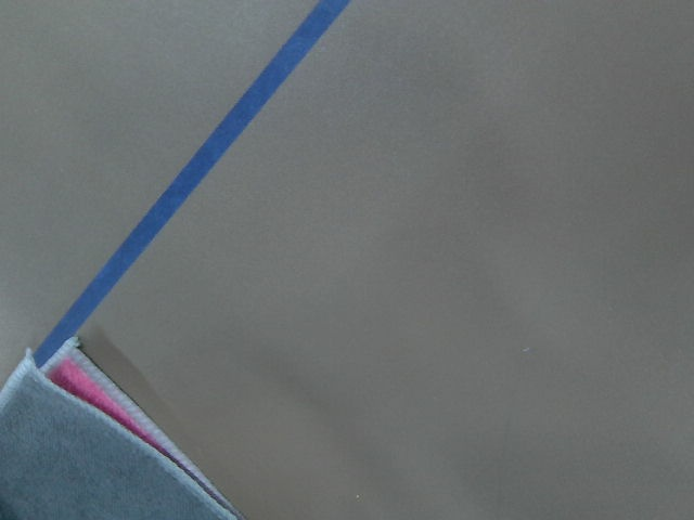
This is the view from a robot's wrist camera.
Please report the distance between the lens and the point at x=90, y=128. [millimeters] No need to be exact.

239 millimetres

Work out how far the point at x=343, y=295 is from the camera's viewpoint. [millimeters] No need to be exact.

232 millimetres

Work out how far the point at x=527, y=234 is from the camera's viewpoint. [millimeters] No need to be exact.

216 millimetres

Compute the norm of the vector from the point at x=497, y=91 to the point at x=342, y=127. [millimeters] No need to be exact.

67 millimetres

So how far away from us is the point at x=497, y=91 in this picture in millimeters? No need to be exact.

209 millimetres

I'd like the distance from the camera to the point at x=301, y=177. [millimeters] No need to be exact.

227 millimetres

Give the depth of the point at x=342, y=127 relative to the camera. [millimeters] No need to be exact.

221 millimetres

Please report the distance between the lens and the point at x=335, y=196. [millimeters] No need to be exact.

226 millimetres

